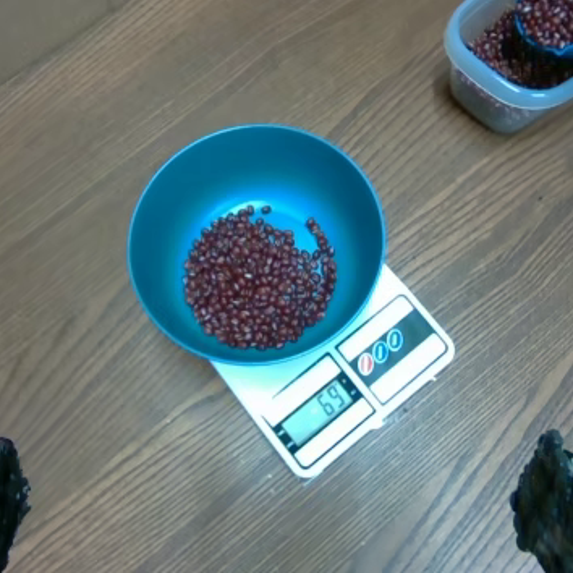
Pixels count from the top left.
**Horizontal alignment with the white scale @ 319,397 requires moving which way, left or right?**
right

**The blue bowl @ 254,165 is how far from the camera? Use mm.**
394 mm

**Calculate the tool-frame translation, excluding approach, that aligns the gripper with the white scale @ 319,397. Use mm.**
right: 29 mm and down: 173 mm

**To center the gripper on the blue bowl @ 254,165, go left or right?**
left

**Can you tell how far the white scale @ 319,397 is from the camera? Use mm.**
387 mm

